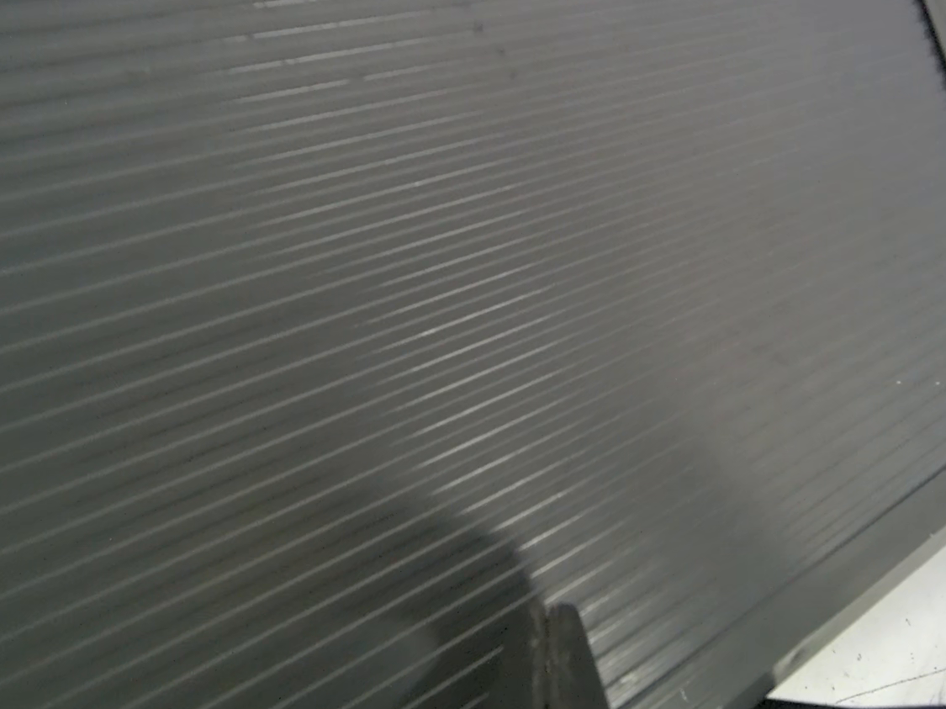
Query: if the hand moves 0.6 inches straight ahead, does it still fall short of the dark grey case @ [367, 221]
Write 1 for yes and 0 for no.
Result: 1
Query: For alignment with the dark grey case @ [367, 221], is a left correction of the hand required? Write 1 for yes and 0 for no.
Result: 1
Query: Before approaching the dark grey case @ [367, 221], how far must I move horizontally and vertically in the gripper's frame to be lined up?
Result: left 1.0 inches; up 2.3 inches
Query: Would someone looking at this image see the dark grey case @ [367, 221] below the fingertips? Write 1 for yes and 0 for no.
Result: 0
